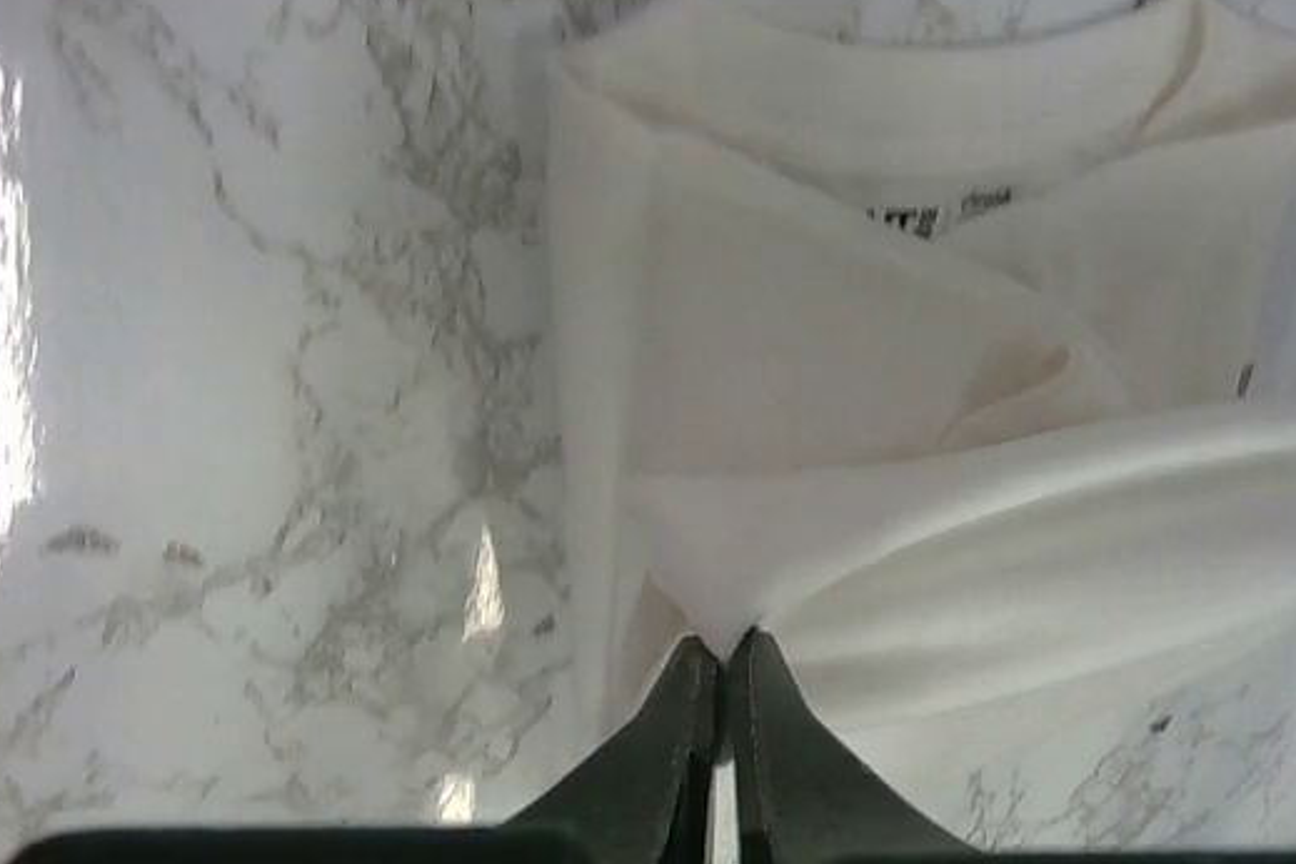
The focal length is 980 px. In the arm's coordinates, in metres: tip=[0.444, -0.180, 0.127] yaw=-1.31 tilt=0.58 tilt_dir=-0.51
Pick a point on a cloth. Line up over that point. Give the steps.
Cloth: pixel (907, 310)
Spot straight below the gripper: (535, 408)
Offset right in the image ≈ 0.104 m
Offset up in the image ≈ 0.014 m
Image right, in the arm's axes = (cos(yaw), sin(yaw)) = (cos(-1.31), sin(-1.31)) = (0.258, -0.966)
Image up, in the arm's axes = (-sin(yaw), cos(yaw)) = (0.966, 0.258)
Move = offset right × image right + offset up × image up = 0.104 × (0.258, -0.966) + 0.014 × (0.966, 0.258) = (0.040, -0.097) m
New position = tip + move = (0.444, -0.180) + (0.040, -0.097) = (0.484, -0.277) m
Distance to move = √(0.040² + (-0.097)²) = 0.105 m
Already lined up (within 0.02 m)? 0.105 ≥ 0.02, so no
